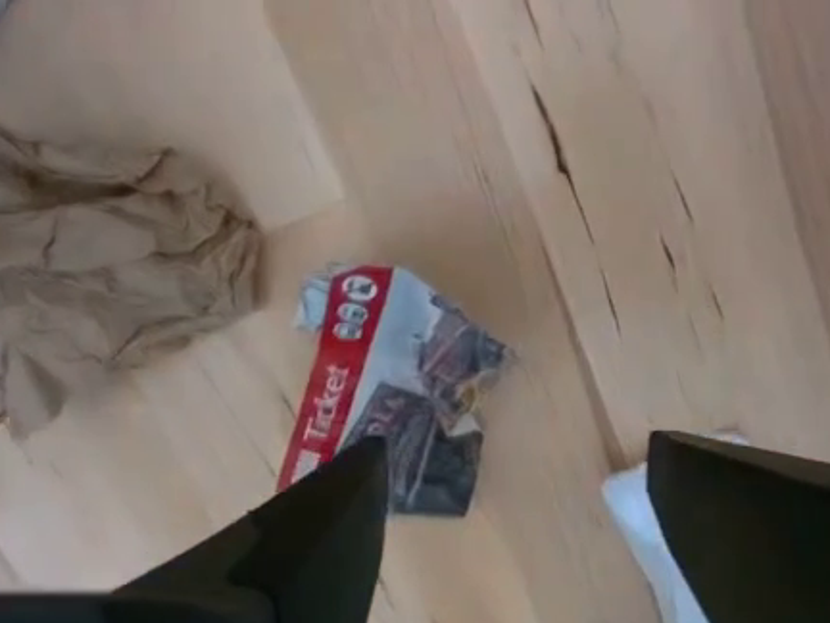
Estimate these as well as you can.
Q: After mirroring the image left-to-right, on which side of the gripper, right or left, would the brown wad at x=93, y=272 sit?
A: right
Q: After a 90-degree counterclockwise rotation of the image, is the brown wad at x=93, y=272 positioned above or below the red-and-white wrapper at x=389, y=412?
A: below
